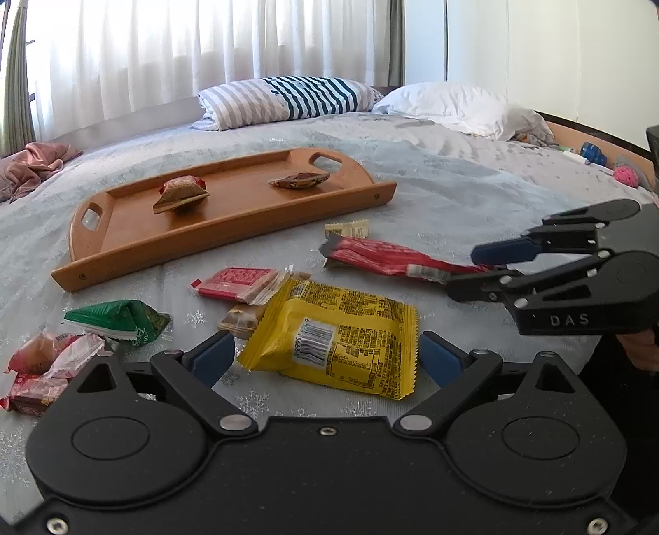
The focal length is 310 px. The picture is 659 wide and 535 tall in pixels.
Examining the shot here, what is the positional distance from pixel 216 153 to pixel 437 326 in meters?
0.535

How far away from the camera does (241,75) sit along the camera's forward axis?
4.636 feet

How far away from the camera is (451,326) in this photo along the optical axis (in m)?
0.179

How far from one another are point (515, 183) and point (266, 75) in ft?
4.952

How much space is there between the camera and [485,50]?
106.7 cm

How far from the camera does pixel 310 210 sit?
305 mm

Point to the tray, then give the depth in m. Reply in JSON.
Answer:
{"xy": [173, 247], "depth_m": 0.247}

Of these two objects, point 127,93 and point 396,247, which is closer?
point 396,247

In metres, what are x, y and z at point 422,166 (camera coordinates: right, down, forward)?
(0.149, -0.148, 0.457)

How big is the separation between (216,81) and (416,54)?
3.797ft

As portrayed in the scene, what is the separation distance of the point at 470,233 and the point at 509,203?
0.144m

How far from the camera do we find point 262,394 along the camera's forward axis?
0.138 meters

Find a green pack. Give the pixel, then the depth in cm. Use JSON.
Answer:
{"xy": [118, 321], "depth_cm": 14.0}

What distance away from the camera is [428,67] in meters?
1.422

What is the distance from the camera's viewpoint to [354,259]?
0.221 m

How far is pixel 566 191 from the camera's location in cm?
47.1

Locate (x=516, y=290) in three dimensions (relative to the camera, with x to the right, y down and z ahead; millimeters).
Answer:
(101, 17, 142)

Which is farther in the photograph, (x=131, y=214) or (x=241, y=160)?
(x=241, y=160)

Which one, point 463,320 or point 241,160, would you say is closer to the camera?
point 463,320

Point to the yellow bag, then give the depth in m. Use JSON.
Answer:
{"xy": [336, 333], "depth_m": 0.152}
